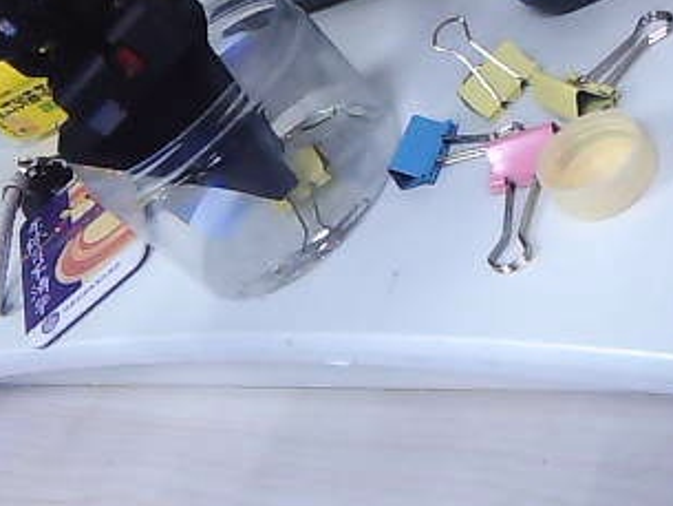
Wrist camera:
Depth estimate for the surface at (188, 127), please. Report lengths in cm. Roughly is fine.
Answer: 31
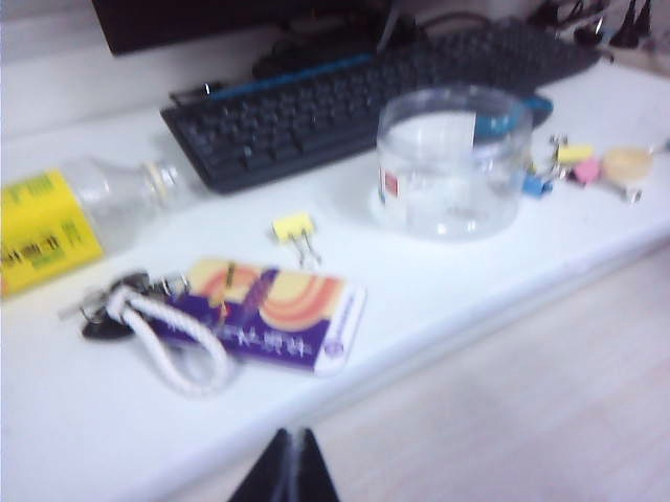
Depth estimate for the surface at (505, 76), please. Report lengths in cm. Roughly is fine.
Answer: 47
